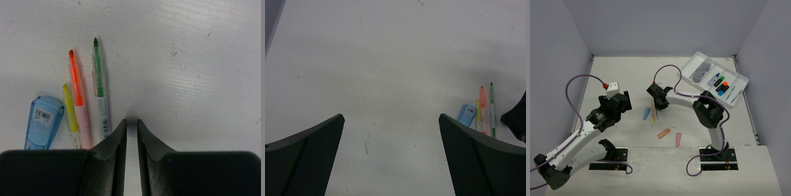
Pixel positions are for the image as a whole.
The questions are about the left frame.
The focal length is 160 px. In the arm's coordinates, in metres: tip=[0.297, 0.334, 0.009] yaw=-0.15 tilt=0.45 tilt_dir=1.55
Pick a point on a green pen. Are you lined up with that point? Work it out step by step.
Green pen: at (98, 81)
Spot straight below the gripper: (132, 119)
Offset right in the picture ≈ -0.028 m
Offset up in the picture ≈ 0.038 m
Picture right, in the arm's axes = (cos(yaw), sin(yaw)) = (cos(-0.15), sin(-0.15)) = (0.989, -0.149)
Picture up, in the arm's axes = (-sin(yaw), cos(yaw)) = (0.149, 0.989)
Move = offset right × picture right + offset up × picture up = -0.028 × (0.989, -0.149) + 0.038 × (0.149, 0.989) = (-0.022, 0.042) m
Target = tip + move = (0.297, 0.334) + (-0.022, 0.042) = (0.275, 0.376) m
Distance to move = √((-0.022)² + 0.042²) = 0.047 m
Lined up (within 0.02 m)? 0.047 ≥ 0.02, so no
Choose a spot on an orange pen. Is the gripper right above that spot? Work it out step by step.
Orange pen: at (76, 94)
Spot straight below the gripper: (132, 119)
Offset right in the picture ≈ -0.047 m
Offset up in the picture ≈ 0.027 m
Picture right, in the arm's axes = (cos(yaw), sin(yaw)) = (cos(-0.15), sin(-0.15)) = (0.989, -0.149)
Picture up, in the arm's axes = (-sin(yaw), cos(yaw)) = (0.149, 0.989)
Move = offset right × picture right + offset up × picture up = -0.047 × (0.989, -0.149) + 0.027 × (0.149, 0.989) = (-0.042, 0.034) m
Target = tip + move = (0.297, 0.334) + (-0.042, 0.034) = (0.255, 0.368) m
Distance to move = √((-0.042)² + 0.034²) = 0.054 m
Lined up (within 0.02 m)? 0.054 ≥ 0.02, so no
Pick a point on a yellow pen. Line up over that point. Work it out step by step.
Yellow pen: at (70, 112)
Spot straight below the gripper: (132, 119)
Offset right in the picture ≈ -0.055 m
Offset up in the picture ≈ 0.010 m
Picture right, in the arm's axes = (cos(yaw), sin(yaw)) = (cos(-0.15), sin(-0.15)) = (0.989, -0.149)
Picture up, in the arm's axes = (-sin(yaw), cos(yaw)) = (0.149, 0.989)
Move = offset right × picture right + offset up × picture up = -0.055 × (0.989, -0.149) + 0.010 × (0.149, 0.989) = (-0.053, 0.018) m
Target = tip + move = (0.297, 0.334) + (-0.053, 0.018) = (0.244, 0.352) m
Distance to move = √((-0.053)² + 0.018²) = 0.056 m
Lined up before moving (within 0.02 m)? 0.056 ≥ 0.02, so no
